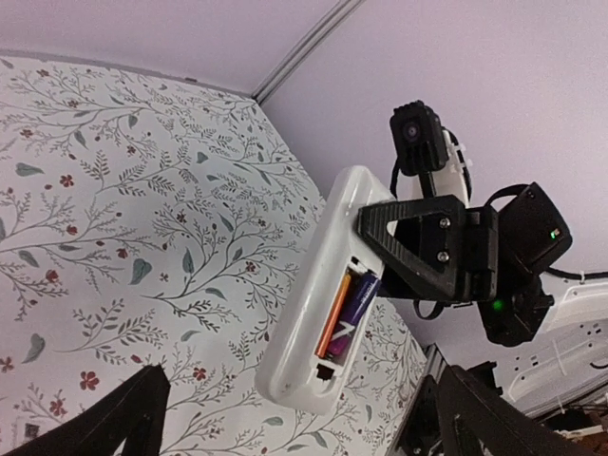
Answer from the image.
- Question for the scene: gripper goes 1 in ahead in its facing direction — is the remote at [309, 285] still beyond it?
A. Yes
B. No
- A. Yes
